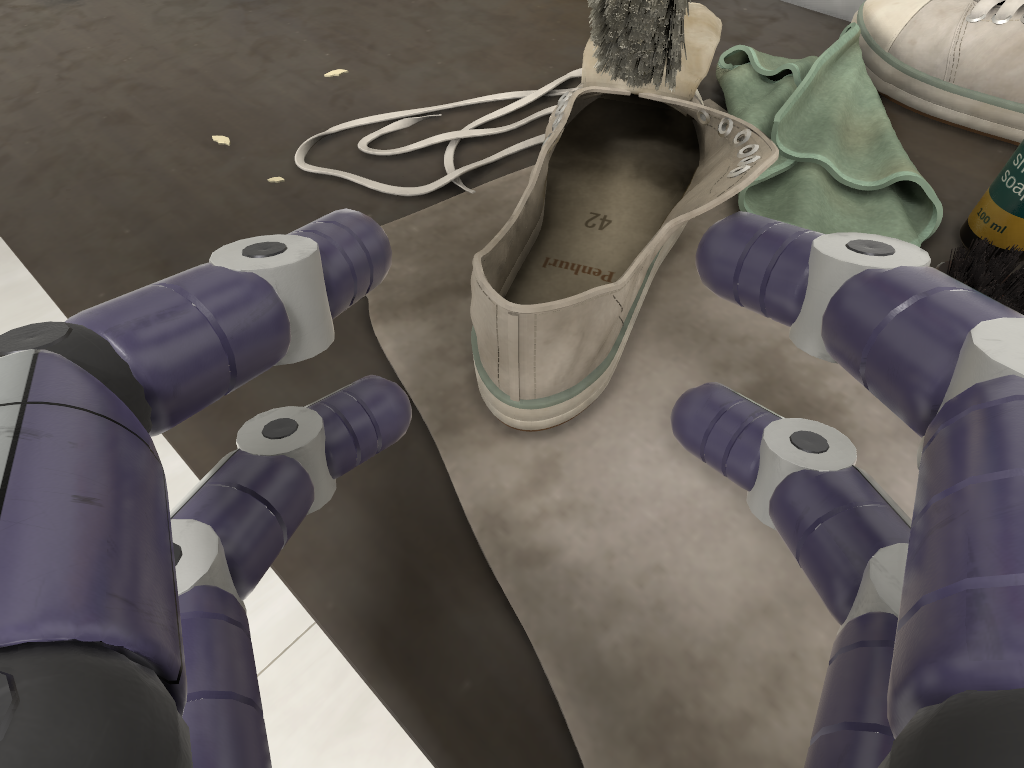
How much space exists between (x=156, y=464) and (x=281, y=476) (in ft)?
0.255

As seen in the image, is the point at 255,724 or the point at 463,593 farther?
the point at 463,593

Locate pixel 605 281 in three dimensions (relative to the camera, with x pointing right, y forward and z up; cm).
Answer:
(4.9, 31.8, 5.4)

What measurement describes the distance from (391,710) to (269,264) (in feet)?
0.539

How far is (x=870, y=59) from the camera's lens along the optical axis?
1.423 feet

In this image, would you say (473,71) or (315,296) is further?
(473,71)

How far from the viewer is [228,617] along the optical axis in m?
0.134

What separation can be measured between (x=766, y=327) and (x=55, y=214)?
44.0cm

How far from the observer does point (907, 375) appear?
0.118m

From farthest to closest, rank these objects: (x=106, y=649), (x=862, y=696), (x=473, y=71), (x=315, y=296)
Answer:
(x=473, y=71) > (x=315, y=296) > (x=862, y=696) > (x=106, y=649)

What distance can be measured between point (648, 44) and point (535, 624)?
0.791 feet

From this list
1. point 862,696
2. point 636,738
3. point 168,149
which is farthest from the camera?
point 168,149

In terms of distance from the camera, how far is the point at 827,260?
14.4 cm

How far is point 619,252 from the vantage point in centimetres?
33.0

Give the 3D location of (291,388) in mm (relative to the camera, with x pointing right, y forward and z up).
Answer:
(-110, 303, -2)

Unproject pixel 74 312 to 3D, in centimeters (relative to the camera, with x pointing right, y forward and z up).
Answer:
(-24.4, 33.8, 4.0)

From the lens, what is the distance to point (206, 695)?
0.115 metres

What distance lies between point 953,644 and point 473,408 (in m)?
0.238

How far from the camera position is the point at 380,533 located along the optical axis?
257mm

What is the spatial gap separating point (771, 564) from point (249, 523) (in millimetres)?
194

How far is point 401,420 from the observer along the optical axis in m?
0.210

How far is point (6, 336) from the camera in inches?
4.27

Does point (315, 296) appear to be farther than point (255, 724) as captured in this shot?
Yes
